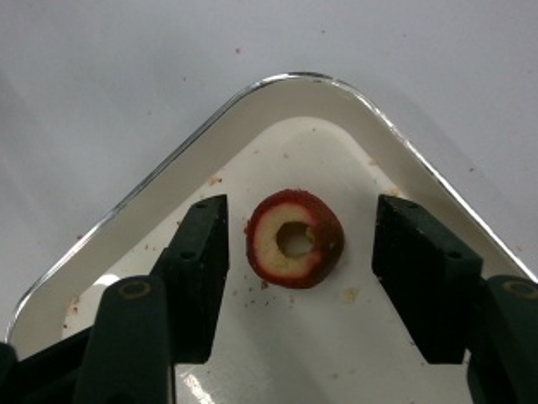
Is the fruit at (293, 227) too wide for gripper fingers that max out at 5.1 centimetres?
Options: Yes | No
No
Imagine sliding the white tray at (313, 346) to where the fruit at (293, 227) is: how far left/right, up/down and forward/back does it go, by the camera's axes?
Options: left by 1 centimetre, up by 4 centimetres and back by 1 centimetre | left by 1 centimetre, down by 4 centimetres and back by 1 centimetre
left by 1 centimetre, up by 4 centimetres and back by 1 centimetre
